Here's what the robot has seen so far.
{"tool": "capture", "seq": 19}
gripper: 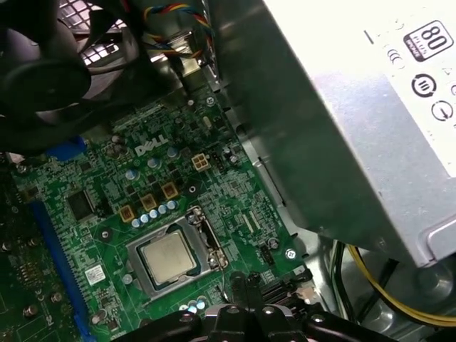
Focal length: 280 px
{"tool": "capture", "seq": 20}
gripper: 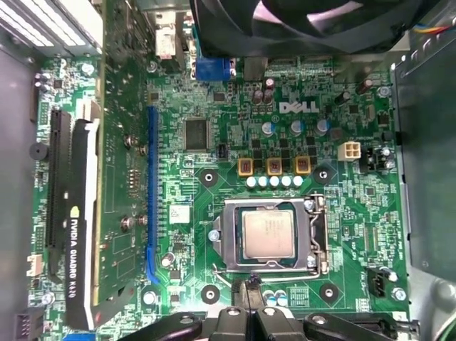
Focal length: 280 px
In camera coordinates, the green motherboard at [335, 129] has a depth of 183 millimeters.
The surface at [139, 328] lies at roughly 178 millimeters from the camera.
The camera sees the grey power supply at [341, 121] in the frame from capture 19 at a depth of 76 millimeters.
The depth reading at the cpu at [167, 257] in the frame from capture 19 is 206 millimeters.
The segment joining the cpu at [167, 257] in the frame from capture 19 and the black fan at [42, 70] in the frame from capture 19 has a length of 141 millimeters.
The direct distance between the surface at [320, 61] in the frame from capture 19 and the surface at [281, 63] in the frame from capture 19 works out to 16 millimeters.
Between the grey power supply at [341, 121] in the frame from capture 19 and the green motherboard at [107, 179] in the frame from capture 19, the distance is 192 millimeters.
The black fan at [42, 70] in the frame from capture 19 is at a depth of 115 millimeters.
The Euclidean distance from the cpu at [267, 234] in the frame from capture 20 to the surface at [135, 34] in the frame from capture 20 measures 142 millimeters.
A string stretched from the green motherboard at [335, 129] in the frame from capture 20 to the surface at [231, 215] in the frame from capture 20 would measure 87 millimeters.
